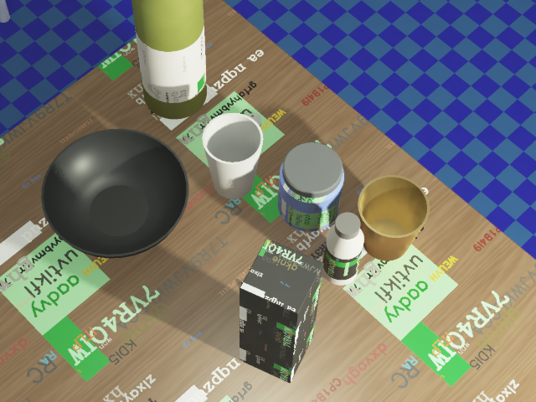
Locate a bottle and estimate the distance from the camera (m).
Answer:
(343, 249), 1.389 m

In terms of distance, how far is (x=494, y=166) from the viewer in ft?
8.22

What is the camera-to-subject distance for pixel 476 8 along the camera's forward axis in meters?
2.71

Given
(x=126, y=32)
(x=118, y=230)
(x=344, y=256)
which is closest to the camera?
(x=344, y=256)

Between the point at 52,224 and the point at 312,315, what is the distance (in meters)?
0.35

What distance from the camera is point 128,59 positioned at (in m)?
1.63

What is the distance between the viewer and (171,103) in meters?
1.55

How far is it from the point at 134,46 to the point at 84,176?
0.23 m

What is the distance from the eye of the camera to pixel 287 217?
4.889ft

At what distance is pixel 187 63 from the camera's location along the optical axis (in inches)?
58.38

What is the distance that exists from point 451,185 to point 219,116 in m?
1.12

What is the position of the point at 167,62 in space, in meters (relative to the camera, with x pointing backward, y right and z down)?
(-1.471, -0.127, -0.176)

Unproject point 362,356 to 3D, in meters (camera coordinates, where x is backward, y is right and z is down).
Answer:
(-1.424, 0.116, 0.192)

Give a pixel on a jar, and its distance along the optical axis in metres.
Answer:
[310, 187], 1.421 metres

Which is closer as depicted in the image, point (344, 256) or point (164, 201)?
point (344, 256)

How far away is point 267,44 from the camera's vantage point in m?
1.65

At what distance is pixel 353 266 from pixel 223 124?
9.68 inches

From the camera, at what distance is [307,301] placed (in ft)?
4.11
